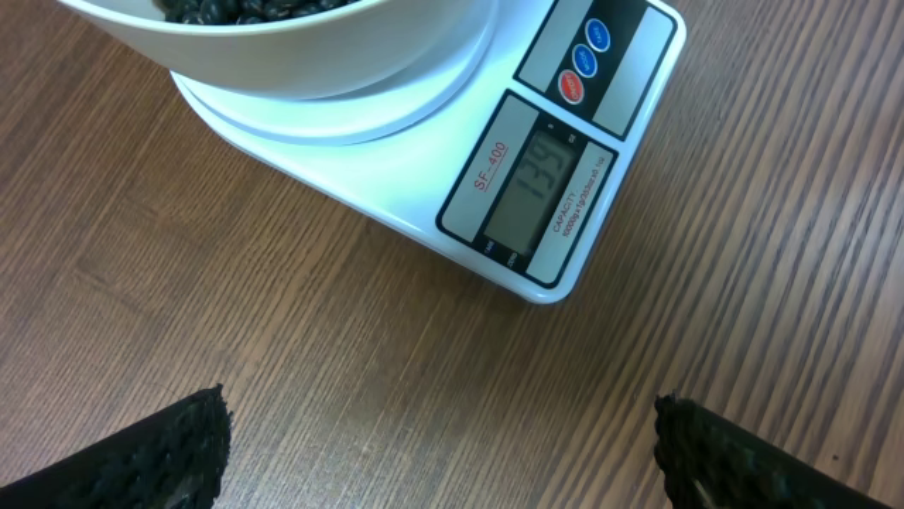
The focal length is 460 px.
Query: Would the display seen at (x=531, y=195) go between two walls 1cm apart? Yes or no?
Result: no
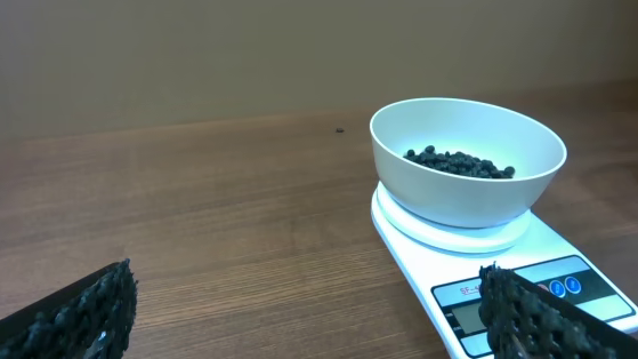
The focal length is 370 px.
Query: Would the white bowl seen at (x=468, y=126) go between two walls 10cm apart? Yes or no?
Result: no
